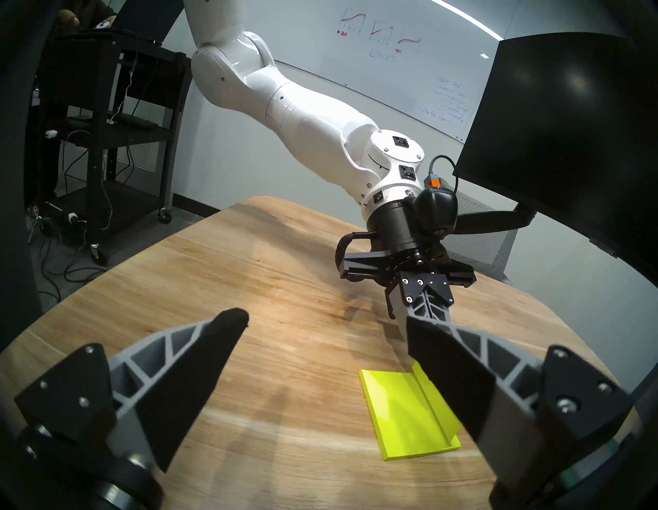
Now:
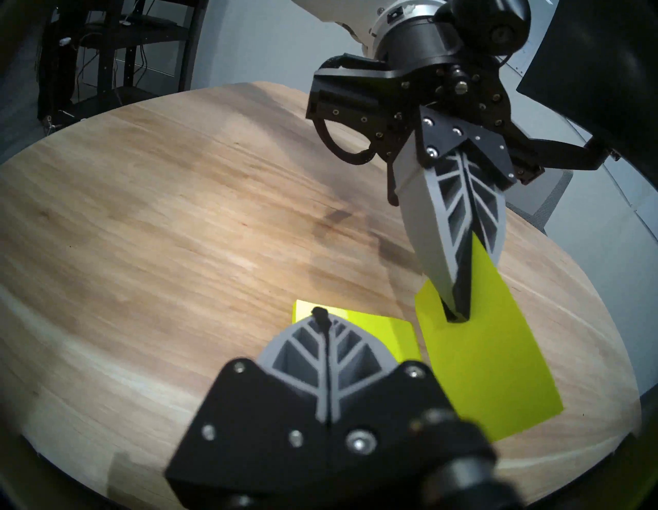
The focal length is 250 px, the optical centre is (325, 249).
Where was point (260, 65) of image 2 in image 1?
[235, 162]
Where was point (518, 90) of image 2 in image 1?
[454, 174]
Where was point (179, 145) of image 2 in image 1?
[221, 268]
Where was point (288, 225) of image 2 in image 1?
[307, 317]
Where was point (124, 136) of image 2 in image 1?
[181, 265]
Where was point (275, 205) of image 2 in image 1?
[295, 304]
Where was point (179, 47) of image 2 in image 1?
[159, 146]
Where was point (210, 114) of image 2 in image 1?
[232, 238]
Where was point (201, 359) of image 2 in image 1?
[283, 408]
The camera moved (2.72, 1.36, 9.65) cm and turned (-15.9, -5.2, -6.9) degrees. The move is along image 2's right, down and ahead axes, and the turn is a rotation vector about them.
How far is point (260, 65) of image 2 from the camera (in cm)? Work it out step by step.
Same point in image 1: (235, 162)
Lens distortion: too large to triangulate
Estimated depth ≈ 145.0 cm
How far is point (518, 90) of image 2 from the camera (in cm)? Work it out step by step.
Same point in image 1: (454, 174)
Lens distortion: too large to triangulate
Estimated depth ≈ 41.0 cm
